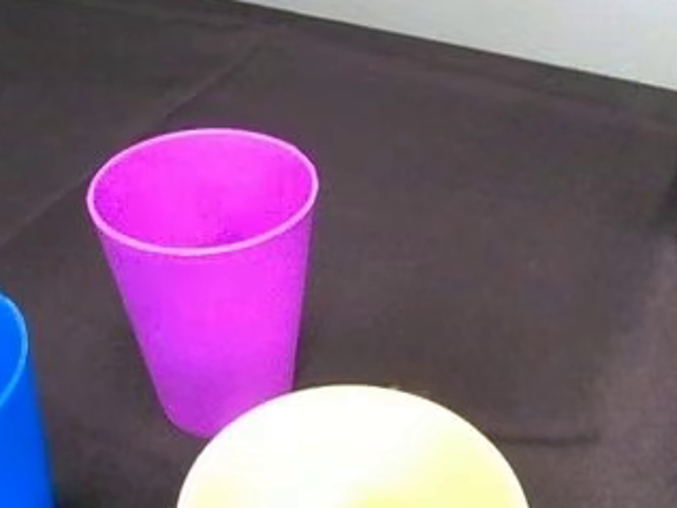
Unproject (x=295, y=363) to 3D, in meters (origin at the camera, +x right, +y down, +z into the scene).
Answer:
(-0.015, 0.039, 0.296)

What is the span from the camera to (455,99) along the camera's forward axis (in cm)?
45.7

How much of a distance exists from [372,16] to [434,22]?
2.49 inches

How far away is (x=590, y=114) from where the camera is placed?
1.458 feet

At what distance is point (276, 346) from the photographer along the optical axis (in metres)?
0.248

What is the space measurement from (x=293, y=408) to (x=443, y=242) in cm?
19.9

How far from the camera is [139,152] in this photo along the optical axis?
10.00 inches

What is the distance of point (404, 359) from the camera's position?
29.8 cm

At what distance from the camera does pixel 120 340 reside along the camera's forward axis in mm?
305

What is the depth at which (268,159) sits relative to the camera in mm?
260

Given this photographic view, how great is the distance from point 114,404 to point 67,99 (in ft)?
0.762

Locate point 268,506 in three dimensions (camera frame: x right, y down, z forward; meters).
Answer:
(-0.015, 0.054, 0.174)

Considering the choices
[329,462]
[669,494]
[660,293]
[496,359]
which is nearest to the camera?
[329,462]

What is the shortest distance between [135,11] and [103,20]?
0.023 meters

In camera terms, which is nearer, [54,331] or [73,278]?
[54,331]

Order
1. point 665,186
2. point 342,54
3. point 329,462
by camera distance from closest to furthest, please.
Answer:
point 329,462, point 665,186, point 342,54

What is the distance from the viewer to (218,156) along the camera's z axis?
26.7 centimetres

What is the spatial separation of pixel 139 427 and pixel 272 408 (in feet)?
0.398

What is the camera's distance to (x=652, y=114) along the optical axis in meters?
0.445

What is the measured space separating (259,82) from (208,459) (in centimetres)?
34.5

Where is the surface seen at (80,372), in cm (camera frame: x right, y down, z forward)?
(-9.1, 4.2, 29.1)

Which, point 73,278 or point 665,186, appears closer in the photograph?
point 73,278

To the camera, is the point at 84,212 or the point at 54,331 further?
the point at 84,212
